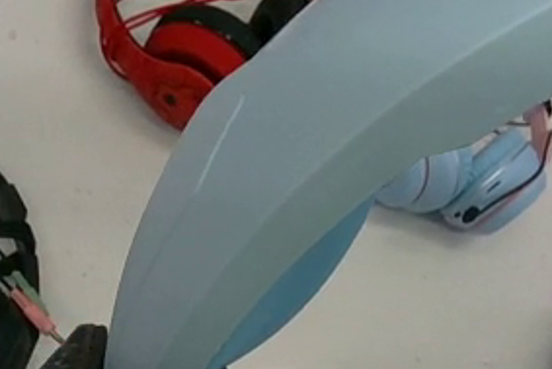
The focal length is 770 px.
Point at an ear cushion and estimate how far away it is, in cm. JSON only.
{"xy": [199, 38], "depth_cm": 48.4}
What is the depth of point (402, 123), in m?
0.08
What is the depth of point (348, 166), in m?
0.08
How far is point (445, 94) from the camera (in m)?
0.08
